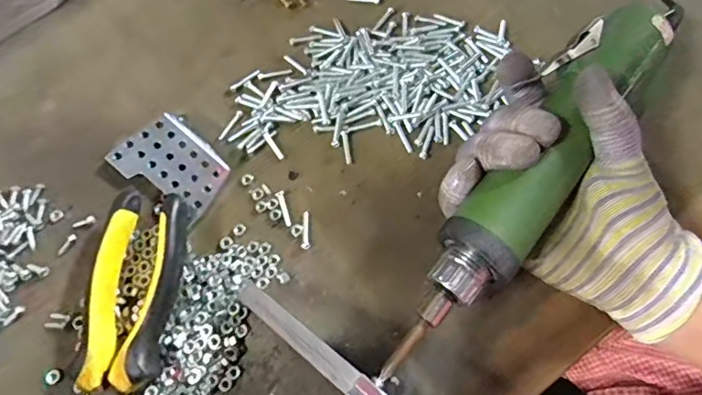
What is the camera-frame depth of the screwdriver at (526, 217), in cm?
26.7
